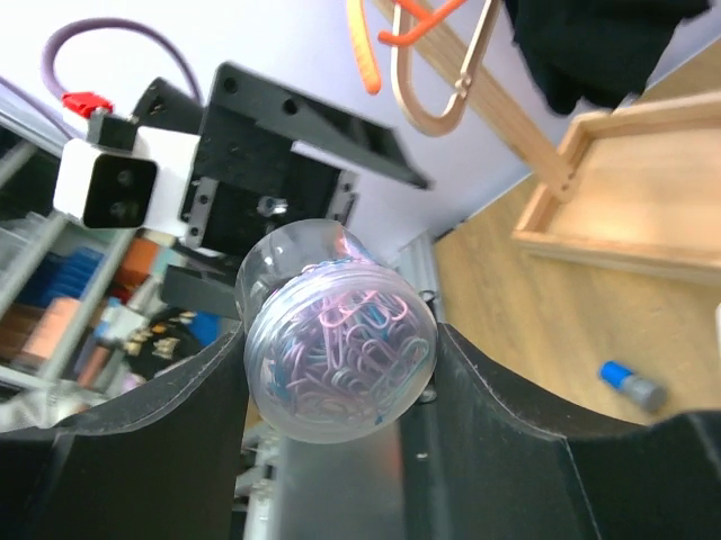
**Determine whether pixel [265, 147] is located at a distance greater than 0.57 meters from the camera. Answer yes or no.**
No

**Is pixel [634, 190] or is pixel [384, 79] the farther one from the camera? Tell me briefly.**
Pixel [384, 79] is deeper.

**Can you tell how far pixel [451, 204] is from the camera? In m, please. Tell me briefly.**
It's roughly 0.933 meters from the lens.

